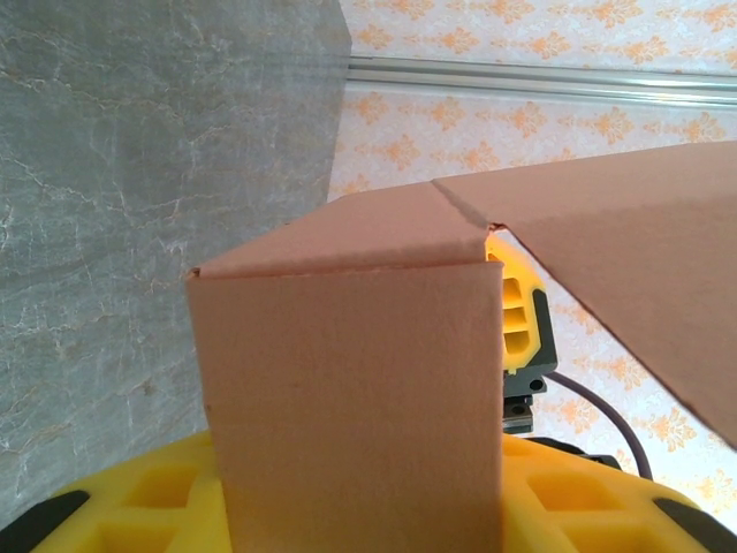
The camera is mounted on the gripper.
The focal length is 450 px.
the point at <541, 340> distance from viewpoint (cm)	20.2
the point at <162, 303> camera depth (cm)	31.8
the point at <365, 318> to the point at <541, 340> straight line (cm)	16.6
less depth (the point at <226, 93> vs the point at <92, 362>)	point at <92, 362>
Euclidean distance the point at <36, 39> to the point at <92, 362> (cm)	16.6
